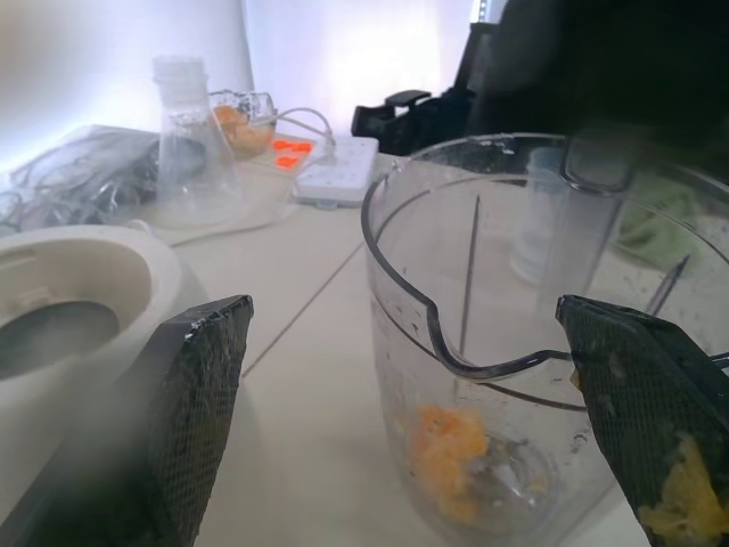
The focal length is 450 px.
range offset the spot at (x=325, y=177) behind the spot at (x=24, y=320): 0.37 m.
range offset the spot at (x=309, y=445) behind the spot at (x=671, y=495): 0.20 m.
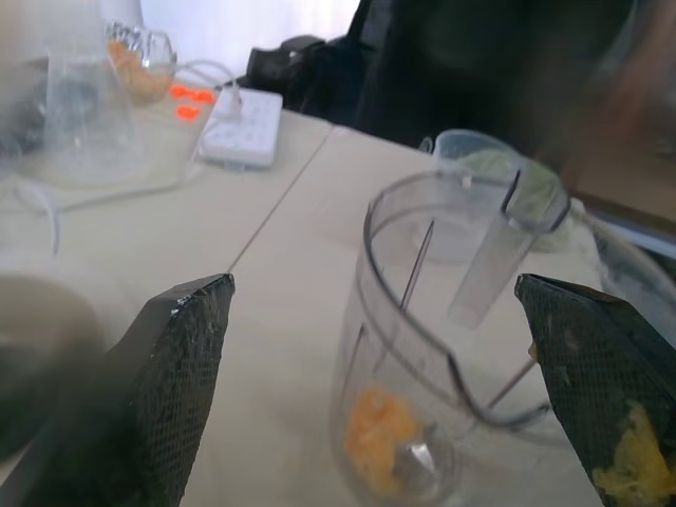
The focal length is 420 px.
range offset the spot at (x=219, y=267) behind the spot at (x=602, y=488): 0.30 m.
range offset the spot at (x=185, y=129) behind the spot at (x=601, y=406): 0.46 m.
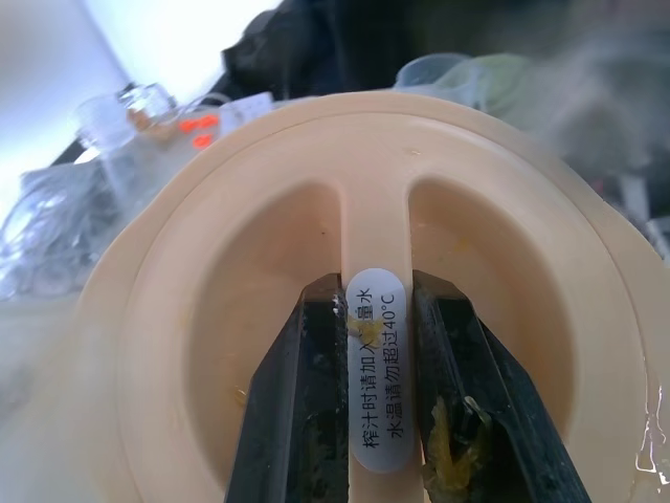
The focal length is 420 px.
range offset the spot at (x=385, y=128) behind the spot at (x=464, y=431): 0.06 m.
